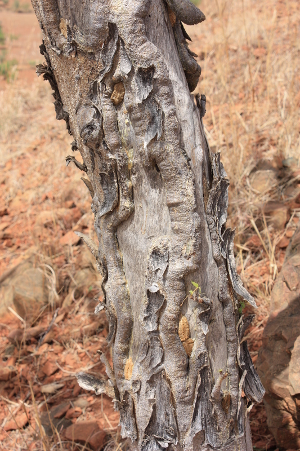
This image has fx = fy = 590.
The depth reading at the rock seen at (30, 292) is 1.80 m.
